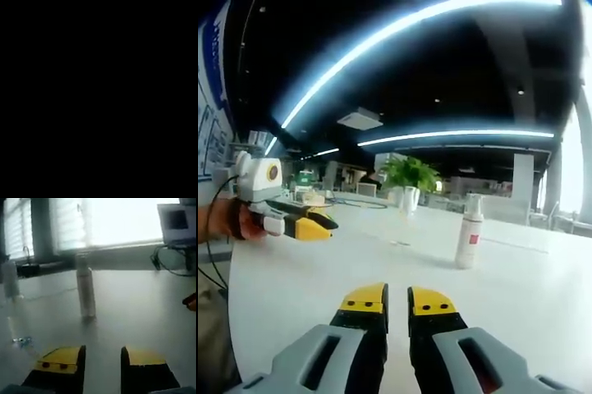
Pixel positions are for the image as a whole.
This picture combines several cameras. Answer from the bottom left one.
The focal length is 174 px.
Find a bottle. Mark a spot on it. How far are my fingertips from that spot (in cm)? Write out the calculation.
Where the fingertips would meet: pixel (91, 342), depth ≈ 12.4 cm
Bottle: pixel (86, 289), depth ≈ 31.7 cm
Ahead = object depth - fingertip depth = 31.7 - 12.4 = 19.3 cm
Right of the fingertips ≈ -1.4 cm
Down from the fingertips ≈ -2.4 cm
Total distance = sqrt(ahead^2 + right^2 + down^2) = sqrt(19.3^2 + (-1.4)^2 + (-2.4)^2) = 19.5 cm
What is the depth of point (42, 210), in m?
2.426
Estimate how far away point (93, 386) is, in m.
0.148
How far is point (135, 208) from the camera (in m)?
1.421
